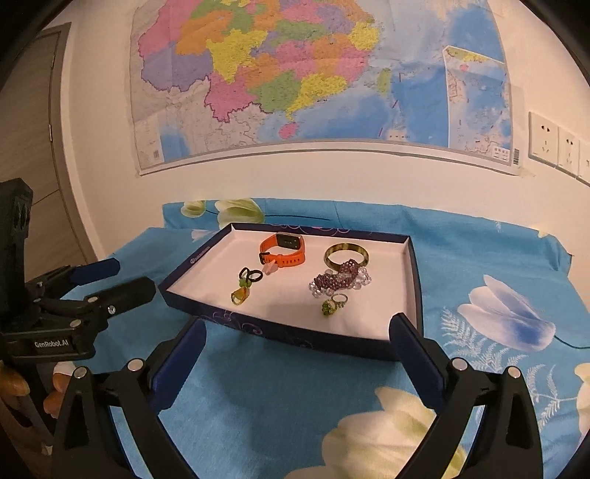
**I want to know how far the point at <269, 242> is from the camera. In cm, please.**
About 34.9 cm

**Checking: how far is the point at <308, 121> from my camera right now (cm)?**
About 33.9 cm

**Need depth of the point at <417, 278> from the camera. In cm, please.**
About 22.3 cm

**Quick one: depth of the point at <352, 216> (cm)?**
About 37.6 cm

**Guess how far the point at <403, 112> is from the lens. In cm, please.**
About 27.6 cm

**So how far is the point at <417, 278> from the point at <308, 121> (cm)?**
About 29.9 cm

**ok so the point at <336, 420> and the point at <438, 313>, which one is further away from the camera in this shot**
The point at <438, 313>

